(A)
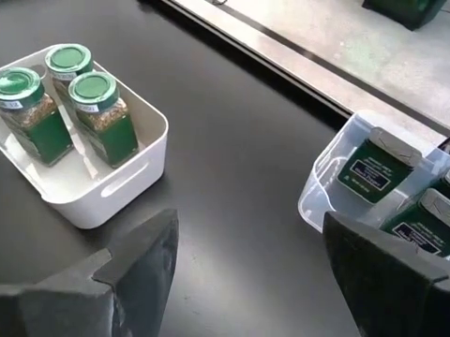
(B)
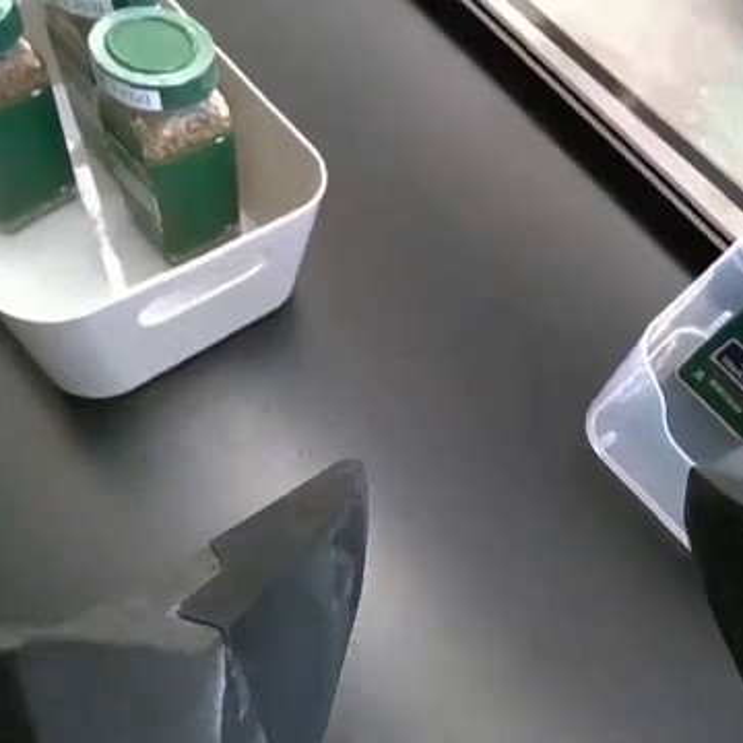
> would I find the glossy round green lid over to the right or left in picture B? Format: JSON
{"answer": "left"}
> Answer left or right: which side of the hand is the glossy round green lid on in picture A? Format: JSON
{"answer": "left"}
